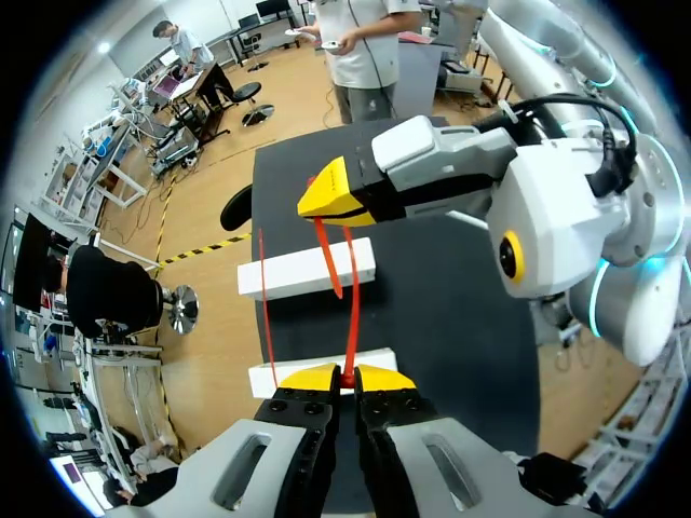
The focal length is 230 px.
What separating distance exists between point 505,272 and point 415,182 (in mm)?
70

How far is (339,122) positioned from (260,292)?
1793 millimetres

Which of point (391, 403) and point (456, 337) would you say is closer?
point (391, 403)

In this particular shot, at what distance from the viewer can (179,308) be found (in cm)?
135.3

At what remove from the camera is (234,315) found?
4.353 ft

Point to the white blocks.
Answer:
[305, 271]

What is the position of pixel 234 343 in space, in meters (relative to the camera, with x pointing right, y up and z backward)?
(-0.744, -0.494, -1.278)

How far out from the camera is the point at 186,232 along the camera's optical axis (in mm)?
1556

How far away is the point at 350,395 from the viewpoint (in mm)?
456

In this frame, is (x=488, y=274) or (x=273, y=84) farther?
(x=273, y=84)

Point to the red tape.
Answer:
(353, 313)

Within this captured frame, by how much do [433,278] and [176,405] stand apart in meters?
2.037

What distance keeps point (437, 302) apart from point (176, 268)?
74.96 inches

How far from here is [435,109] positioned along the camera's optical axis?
169.2 cm

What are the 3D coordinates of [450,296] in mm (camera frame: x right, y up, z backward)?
(233, -69, -495)

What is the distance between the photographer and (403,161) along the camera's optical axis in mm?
95

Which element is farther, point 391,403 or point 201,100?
point 201,100

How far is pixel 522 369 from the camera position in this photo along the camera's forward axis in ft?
1.373

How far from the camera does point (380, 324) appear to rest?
49.5cm
